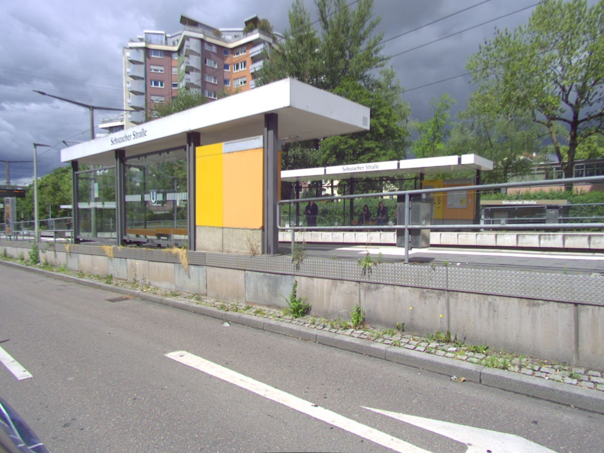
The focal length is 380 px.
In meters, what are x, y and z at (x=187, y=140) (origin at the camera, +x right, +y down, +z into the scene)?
(-2.63, -1.93, 8.68)

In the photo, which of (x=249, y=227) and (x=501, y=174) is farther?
(x=501, y=174)

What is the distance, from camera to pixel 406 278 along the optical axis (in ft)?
15.0

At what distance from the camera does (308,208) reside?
19.2 m

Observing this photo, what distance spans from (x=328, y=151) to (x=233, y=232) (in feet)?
95.1

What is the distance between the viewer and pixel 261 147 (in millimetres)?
6346

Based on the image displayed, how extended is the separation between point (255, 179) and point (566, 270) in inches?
179

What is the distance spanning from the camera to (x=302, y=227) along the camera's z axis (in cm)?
585

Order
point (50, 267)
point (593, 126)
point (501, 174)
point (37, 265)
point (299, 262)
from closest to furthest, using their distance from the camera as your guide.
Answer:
point (299, 262), point (50, 267), point (37, 265), point (593, 126), point (501, 174)

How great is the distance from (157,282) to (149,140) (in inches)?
126

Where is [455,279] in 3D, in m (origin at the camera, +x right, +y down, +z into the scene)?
(1.70, 0.57, 4.18)

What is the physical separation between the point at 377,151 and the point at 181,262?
97.2ft

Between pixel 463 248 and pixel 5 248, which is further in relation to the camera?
pixel 5 248

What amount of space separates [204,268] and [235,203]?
1.52 metres

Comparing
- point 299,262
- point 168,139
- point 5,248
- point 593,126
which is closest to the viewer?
point 299,262

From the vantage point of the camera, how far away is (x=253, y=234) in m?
6.51

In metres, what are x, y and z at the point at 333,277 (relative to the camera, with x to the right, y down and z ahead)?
(0.44, 0.70, 5.31)

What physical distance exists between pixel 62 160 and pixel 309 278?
36.9ft

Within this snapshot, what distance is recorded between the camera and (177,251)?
811cm

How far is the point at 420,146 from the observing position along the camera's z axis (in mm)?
64891

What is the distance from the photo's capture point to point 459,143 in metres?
36.5

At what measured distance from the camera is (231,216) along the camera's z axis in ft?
22.6
